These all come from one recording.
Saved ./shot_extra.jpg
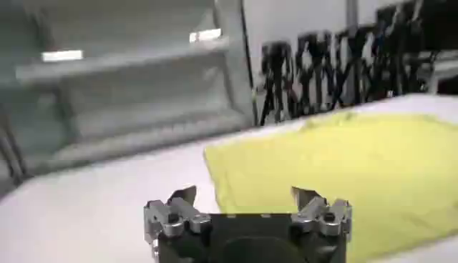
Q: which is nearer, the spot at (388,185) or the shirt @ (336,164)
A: The spot at (388,185).
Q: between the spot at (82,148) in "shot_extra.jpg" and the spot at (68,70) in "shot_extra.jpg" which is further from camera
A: The spot at (82,148) in "shot_extra.jpg" is more distant.
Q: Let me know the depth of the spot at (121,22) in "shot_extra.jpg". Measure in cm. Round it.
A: The depth is 131 centimeters.
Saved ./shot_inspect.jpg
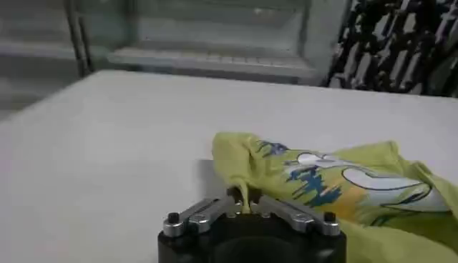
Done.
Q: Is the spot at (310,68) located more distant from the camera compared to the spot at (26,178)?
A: Yes.
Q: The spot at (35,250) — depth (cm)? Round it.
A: I'd say 19 centimeters.
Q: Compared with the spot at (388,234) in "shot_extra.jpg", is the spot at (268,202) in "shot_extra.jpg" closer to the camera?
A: No.
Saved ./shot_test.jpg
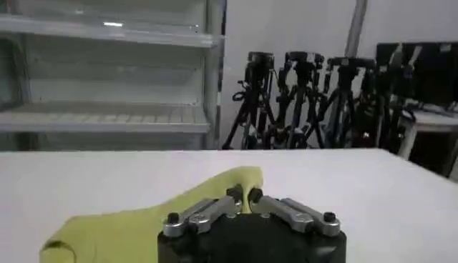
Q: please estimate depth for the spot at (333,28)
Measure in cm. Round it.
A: Somewhere near 167 centimeters.
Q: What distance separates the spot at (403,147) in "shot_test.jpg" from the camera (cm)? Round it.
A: 142 centimeters.
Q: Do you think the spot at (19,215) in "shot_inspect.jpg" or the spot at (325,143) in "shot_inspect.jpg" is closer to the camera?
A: The spot at (19,215) in "shot_inspect.jpg" is nearer the lens.
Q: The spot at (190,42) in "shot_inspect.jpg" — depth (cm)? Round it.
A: Depth: 134 centimeters.
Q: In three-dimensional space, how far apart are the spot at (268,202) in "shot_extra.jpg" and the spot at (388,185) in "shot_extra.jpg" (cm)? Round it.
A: Straight line: 18 centimeters.
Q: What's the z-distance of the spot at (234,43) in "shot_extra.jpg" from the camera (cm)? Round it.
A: The camera is 108 centimeters from the spot at (234,43) in "shot_extra.jpg".
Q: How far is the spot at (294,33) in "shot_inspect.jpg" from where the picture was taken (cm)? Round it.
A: Approximately 131 centimeters.
